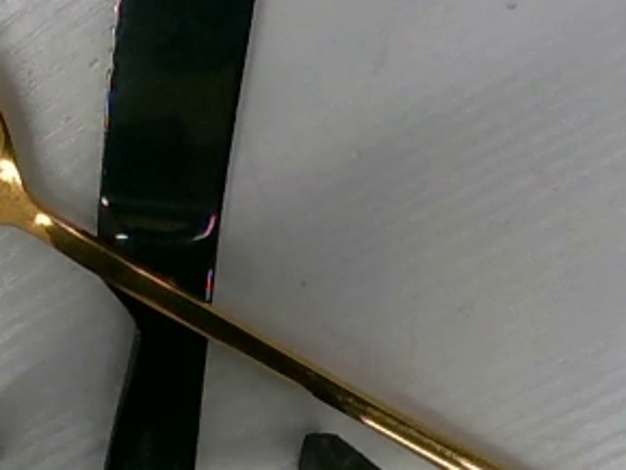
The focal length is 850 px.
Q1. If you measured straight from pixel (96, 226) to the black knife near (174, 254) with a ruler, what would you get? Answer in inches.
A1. ~0.5 inches

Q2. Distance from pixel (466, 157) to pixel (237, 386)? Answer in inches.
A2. ~2.0 inches

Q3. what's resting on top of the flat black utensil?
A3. a gold utensil's thin handle

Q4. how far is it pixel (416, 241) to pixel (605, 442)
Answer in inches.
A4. ~2.0 inches

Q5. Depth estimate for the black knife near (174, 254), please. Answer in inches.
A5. ~5.2 inches

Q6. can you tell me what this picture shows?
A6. a shiny gold utensil lies across a flat black one that looks like a knife, on a pale surface, with a small dark tip poking in at the bottom edge.

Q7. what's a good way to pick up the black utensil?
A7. clear what's on it, then grip the handle

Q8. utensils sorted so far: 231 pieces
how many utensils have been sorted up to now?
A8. 231 pieces have been sorted so far.

